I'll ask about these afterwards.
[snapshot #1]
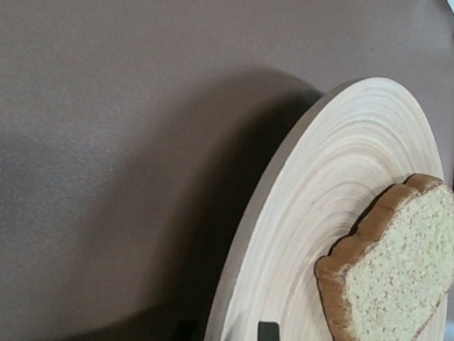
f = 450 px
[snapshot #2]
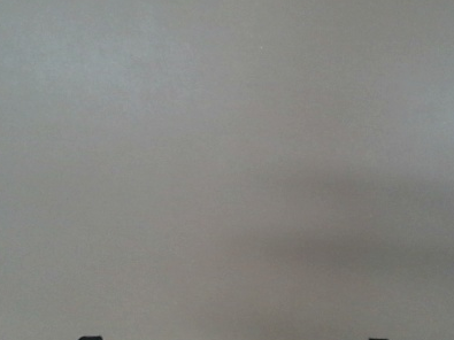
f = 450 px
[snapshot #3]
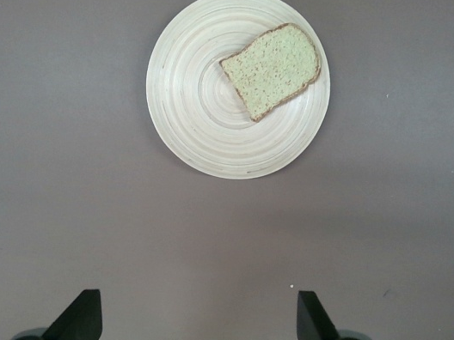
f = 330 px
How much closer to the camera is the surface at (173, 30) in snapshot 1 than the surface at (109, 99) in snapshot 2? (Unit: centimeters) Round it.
42 cm
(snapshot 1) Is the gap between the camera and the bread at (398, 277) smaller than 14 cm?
no
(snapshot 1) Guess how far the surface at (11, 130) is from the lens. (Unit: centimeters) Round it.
14 cm
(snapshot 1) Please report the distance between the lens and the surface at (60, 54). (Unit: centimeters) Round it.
15 cm
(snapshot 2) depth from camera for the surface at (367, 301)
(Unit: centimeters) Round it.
63 cm
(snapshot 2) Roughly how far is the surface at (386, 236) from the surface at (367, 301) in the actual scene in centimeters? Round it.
10 cm
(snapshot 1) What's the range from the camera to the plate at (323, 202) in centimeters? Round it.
23 cm
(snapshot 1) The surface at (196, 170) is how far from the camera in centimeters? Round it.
20 cm
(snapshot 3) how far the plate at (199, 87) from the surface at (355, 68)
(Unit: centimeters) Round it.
27 cm
